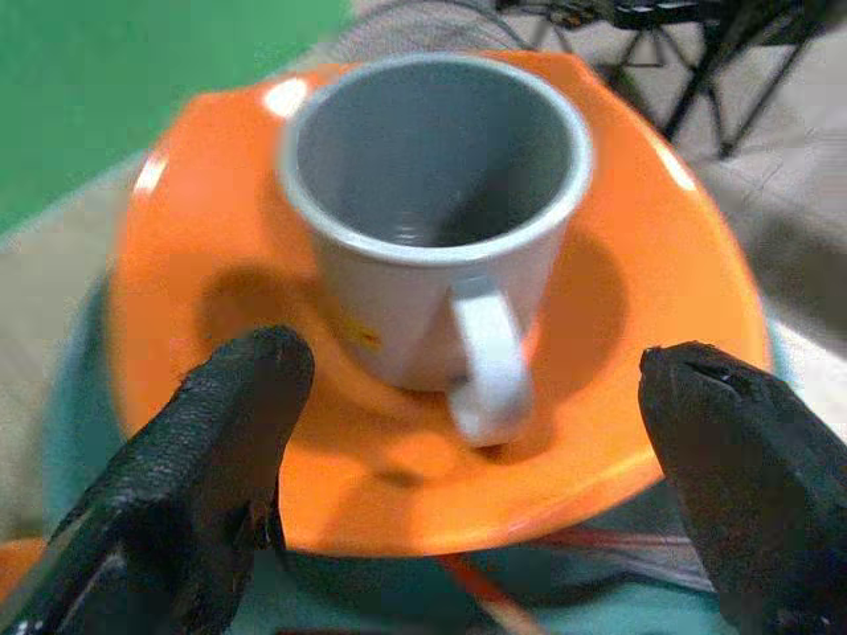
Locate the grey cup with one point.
438,226
